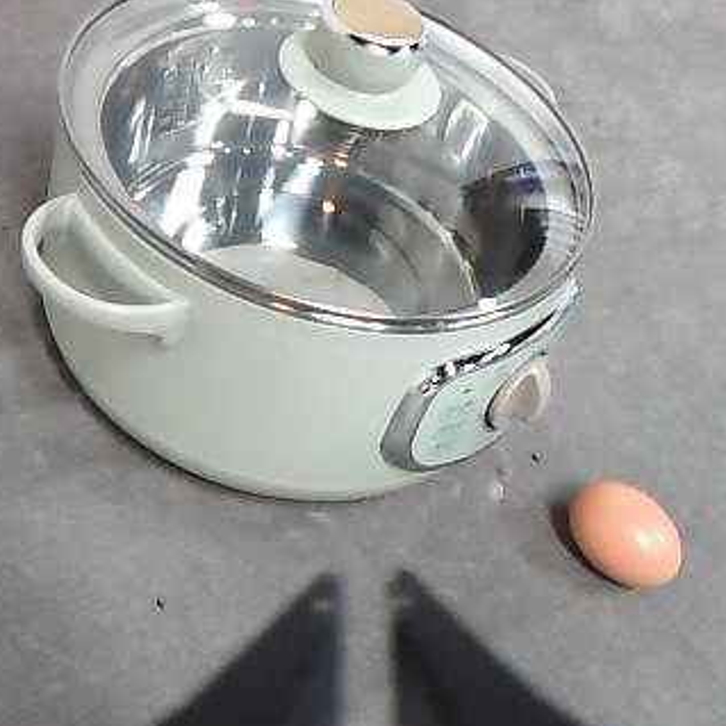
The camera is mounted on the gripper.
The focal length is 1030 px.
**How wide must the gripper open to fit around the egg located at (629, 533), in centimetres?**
6 centimetres

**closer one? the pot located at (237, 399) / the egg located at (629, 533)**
The pot

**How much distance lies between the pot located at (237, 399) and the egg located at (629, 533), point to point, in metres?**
0.20 metres

